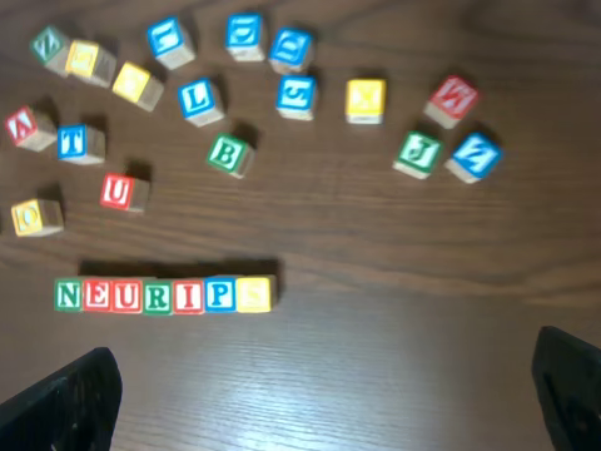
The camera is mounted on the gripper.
If a scanner moves across this frame right to left, which of the yellow-faced cube at (366, 89) or the yellow cube at (256, 287) gets scanned earlier?
the yellow-faced cube

The arm sets a ruler down so it separates the yellow-faced cube at (366, 89) from the yellow cube at (256, 287). Which side of the ruler is the yellow-faced cube at (366, 89) on in the image, left or right?
right

